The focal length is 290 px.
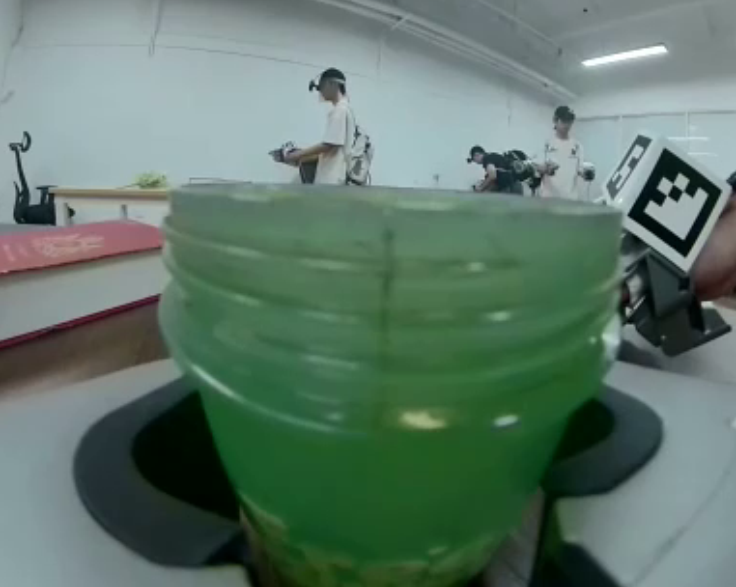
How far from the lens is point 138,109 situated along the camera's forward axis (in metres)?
2.129

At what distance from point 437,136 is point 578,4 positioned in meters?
2.897

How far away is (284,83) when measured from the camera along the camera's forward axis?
8.402ft

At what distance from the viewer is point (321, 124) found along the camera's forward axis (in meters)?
2.896

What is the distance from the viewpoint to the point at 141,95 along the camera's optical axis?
208.2cm

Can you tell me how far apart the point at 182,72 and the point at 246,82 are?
69.4cm

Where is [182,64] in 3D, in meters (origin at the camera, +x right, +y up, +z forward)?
(-1.997, 2.184, 2.092)

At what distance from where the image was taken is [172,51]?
198.8cm

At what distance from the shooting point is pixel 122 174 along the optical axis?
7.707 ft

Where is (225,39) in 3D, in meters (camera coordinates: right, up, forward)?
(-1.600, 2.530, 2.119)

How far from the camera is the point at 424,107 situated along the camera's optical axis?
3226mm

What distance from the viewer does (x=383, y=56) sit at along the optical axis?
2757 millimetres

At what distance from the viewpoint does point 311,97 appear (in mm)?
2724

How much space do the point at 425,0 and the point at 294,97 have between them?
2.246m

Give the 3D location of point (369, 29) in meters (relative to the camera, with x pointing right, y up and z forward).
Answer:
(-0.031, 3.129, 2.550)
